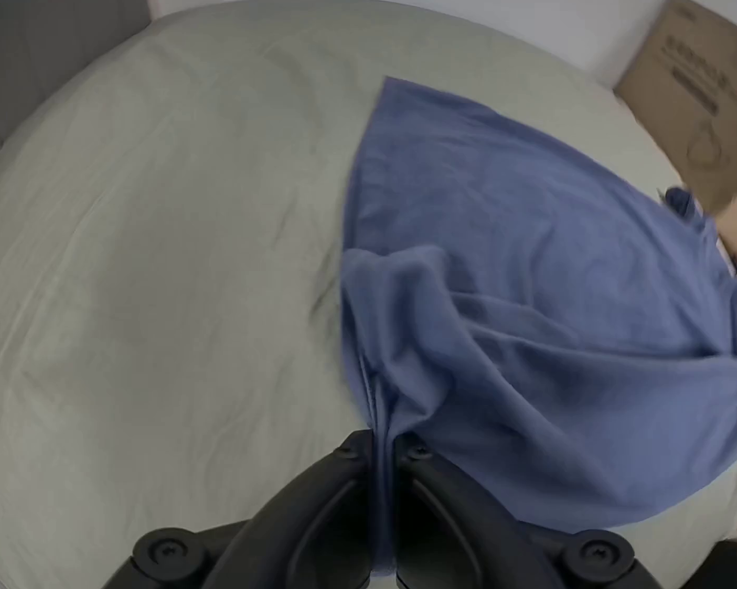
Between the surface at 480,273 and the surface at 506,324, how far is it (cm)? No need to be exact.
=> Approximately 3cm
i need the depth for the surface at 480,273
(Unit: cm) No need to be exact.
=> Approximately 17cm
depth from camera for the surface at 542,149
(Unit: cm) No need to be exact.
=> Approximately 24cm
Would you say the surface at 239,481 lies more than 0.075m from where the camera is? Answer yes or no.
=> Yes
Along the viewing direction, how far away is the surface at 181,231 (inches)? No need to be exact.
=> Approximately 6in
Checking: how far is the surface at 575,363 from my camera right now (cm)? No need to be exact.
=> Approximately 15cm
